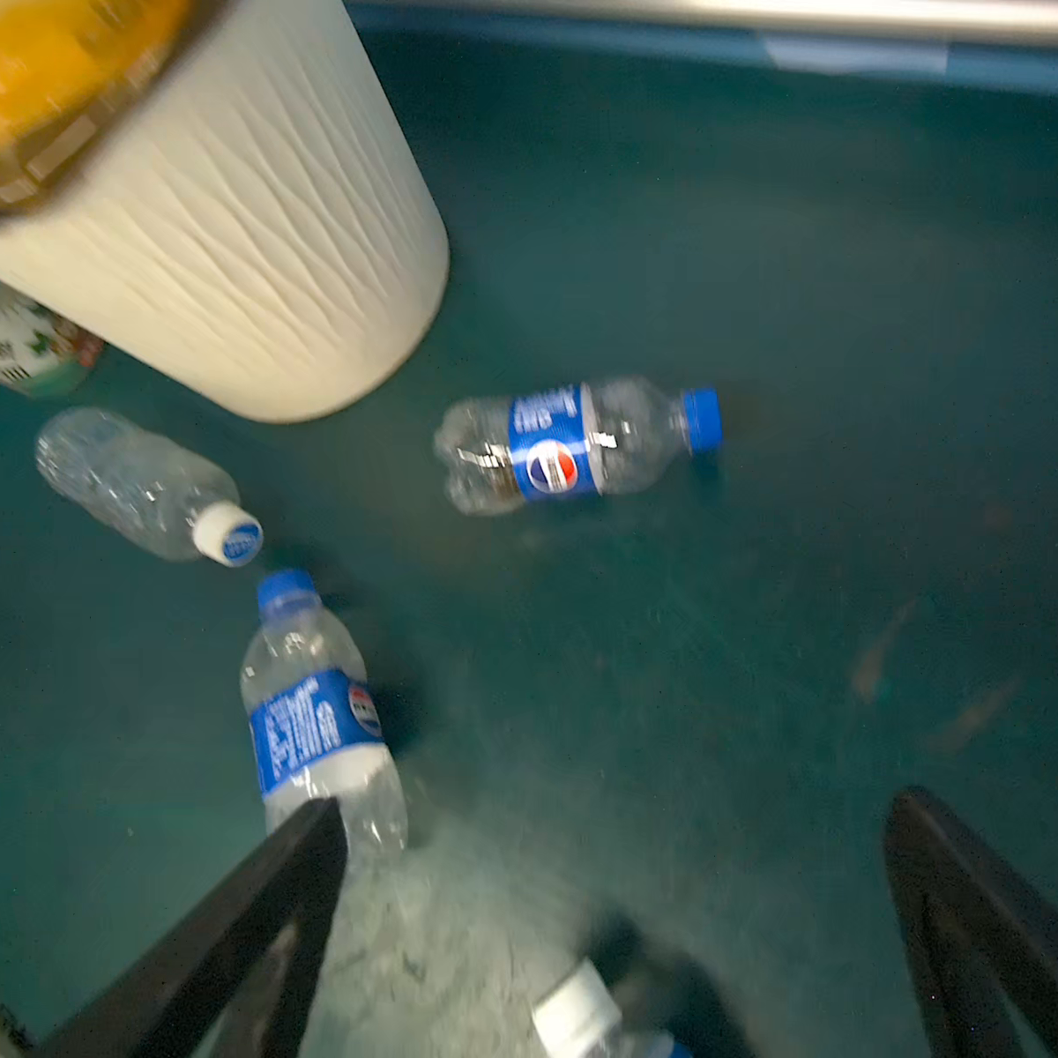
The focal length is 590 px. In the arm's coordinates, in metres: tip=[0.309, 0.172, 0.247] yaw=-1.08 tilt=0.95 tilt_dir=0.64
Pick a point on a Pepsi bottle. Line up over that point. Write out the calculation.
Pepsi bottle: pixel (571, 443)
Going straight down, the gripper lands at: (691, 831)
Gap right in the image: about -0.048 m
Gap up in the image: about 0.171 m
Image right, in the arm's axes = (cos(yaw), sin(yaw)) = (cos(-1.08), sin(-1.08)) = (0.471, -0.882)
Image up, in the arm's axes = (-sin(yaw), cos(yaw)) = (0.882, 0.471)
Move = gap right * image right + gap up * image up = -0.048 * (0.471, -0.882) + 0.171 * (0.882, 0.471) = (0.128, 0.123) m
New position = tip + move = (0.309, 0.172) + (0.128, 0.123) = (0.437, 0.295) m
Length of the move = sqrt(0.128^2 + 0.123^2) = 0.178 m
Lined up before the move (within 0.02 m)? 0.178 >= 0.02, so no
